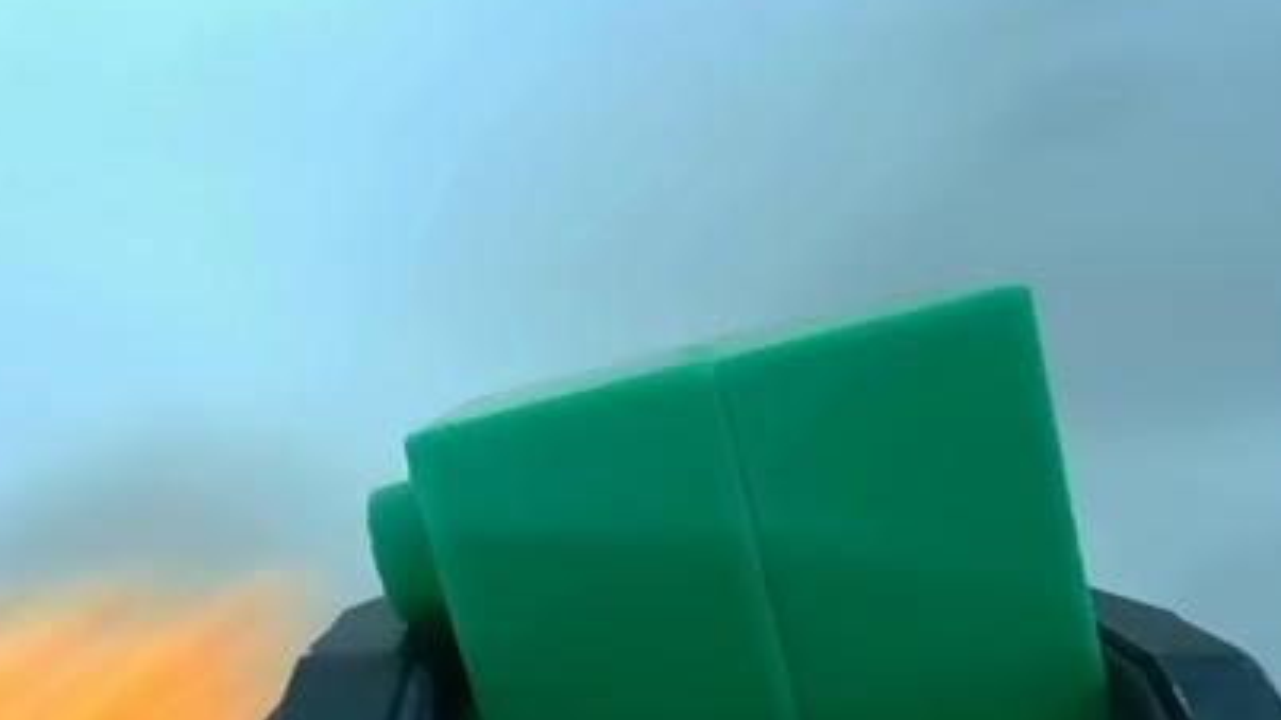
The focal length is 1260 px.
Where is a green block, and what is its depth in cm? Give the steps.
Position in the image: (744, 590)
Edges: (466, 673), (1074, 532)
Span in the image = √((1074 - 466)² + (673 - 532)²) = 624 px
Actual span ≈ 3.9 cm
Depth = focal length · actual span / span in the image = 1260 · 3.9 / 624 = 7.9 cm
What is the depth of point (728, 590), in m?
0.079
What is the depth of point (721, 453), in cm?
7.8
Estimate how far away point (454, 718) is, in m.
0.084
